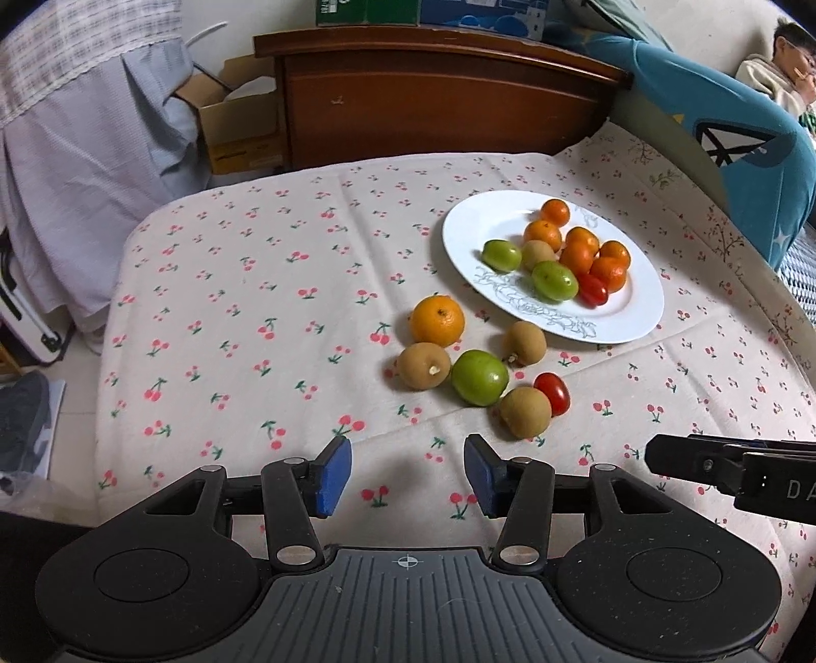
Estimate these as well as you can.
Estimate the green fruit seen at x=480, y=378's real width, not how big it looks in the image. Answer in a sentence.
It measures about 0.031 m.
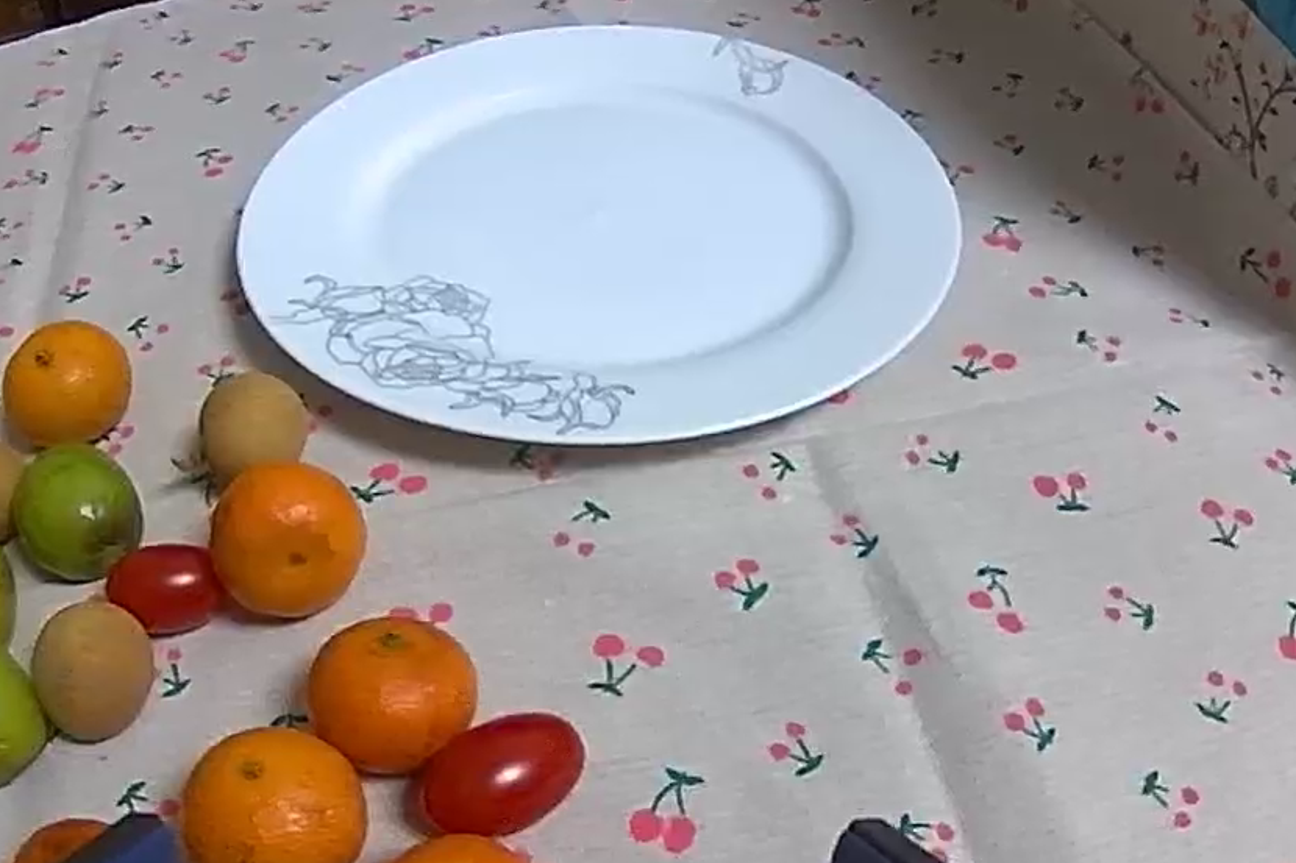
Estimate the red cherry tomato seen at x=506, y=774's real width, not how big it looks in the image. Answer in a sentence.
It measures about 0.020 m.
